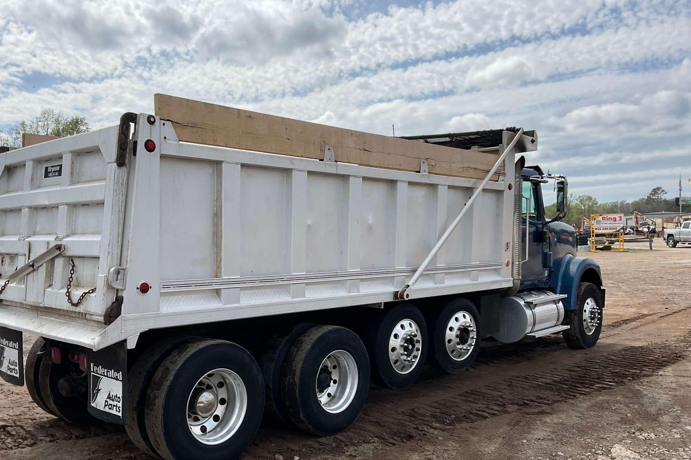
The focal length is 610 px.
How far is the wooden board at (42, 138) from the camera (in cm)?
599.2
